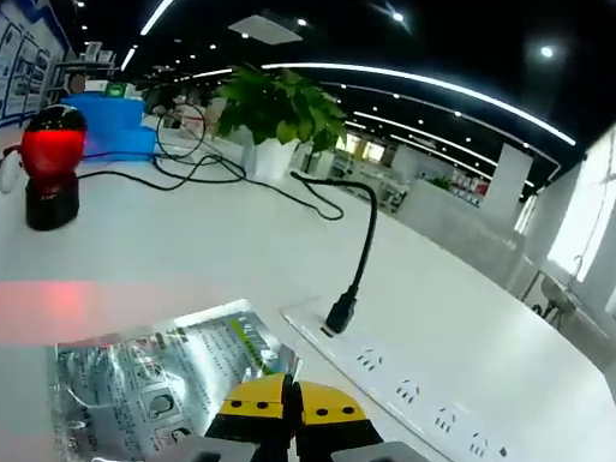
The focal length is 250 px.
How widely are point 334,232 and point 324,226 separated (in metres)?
0.025

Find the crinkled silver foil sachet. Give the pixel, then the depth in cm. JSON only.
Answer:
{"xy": [145, 385], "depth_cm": 9.9}

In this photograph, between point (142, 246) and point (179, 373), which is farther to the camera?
point (142, 246)

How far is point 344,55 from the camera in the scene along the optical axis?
11.535ft

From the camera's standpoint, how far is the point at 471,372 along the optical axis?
7.67 inches

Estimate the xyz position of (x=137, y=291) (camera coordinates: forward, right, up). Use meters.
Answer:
(0.167, -0.137, -0.045)

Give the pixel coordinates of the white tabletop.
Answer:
[85, 301]

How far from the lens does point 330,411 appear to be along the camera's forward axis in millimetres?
70

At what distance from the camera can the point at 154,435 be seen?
0.076 m

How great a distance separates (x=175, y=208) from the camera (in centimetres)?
33.1

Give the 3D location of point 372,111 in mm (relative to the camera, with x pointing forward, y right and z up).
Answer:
(4937, 1383, 2608)

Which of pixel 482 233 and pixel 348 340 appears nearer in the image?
pixel 348 340

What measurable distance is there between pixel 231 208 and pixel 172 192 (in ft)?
0.365

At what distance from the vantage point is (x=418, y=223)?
79.4 centimetres

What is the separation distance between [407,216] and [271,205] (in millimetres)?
540

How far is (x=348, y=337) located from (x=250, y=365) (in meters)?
0.096

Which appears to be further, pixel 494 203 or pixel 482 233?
pixel 494 203

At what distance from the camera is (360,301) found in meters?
0.263

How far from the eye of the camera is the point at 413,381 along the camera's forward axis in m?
0.171
